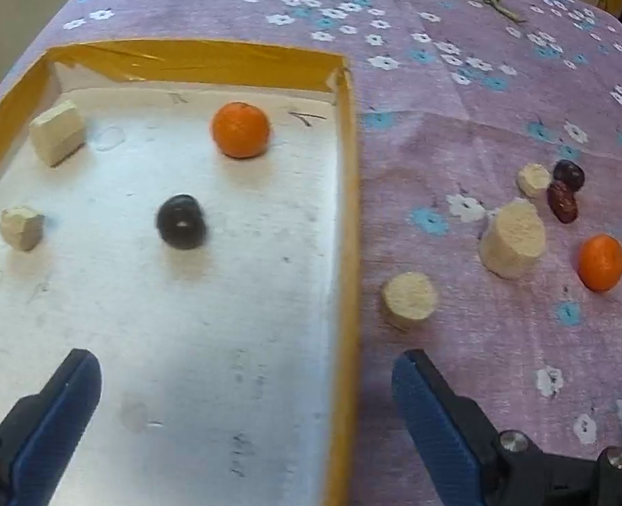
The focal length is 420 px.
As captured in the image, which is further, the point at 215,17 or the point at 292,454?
the point at 215,17

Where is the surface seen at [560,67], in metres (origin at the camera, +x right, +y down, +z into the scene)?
(0.294, -0.202, 0.378)

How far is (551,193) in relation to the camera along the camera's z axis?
10.01 inches

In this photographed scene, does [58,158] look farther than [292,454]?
Yes

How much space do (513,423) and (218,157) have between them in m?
0.228

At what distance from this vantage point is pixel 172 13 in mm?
349

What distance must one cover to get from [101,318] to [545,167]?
31.6 cm

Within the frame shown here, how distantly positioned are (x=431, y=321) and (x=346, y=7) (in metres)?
0.341

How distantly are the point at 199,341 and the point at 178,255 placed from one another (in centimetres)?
5.0

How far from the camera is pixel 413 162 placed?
0.857ft

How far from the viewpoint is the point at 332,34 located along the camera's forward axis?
34.7cm

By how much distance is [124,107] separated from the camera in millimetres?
267

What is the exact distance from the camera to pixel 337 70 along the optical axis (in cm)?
26.4

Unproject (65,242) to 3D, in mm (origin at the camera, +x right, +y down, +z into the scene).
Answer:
(-136, -5, 203)

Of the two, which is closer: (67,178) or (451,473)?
(451,473)

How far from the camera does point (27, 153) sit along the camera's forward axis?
23.3 centimetres

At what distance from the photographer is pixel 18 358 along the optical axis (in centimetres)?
16.5

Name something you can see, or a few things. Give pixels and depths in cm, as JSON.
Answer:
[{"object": "yellow-rimmed white tray", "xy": [349, 214], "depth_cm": 19.8}, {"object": "dark fruit", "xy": [181, 222], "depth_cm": 19.9}]
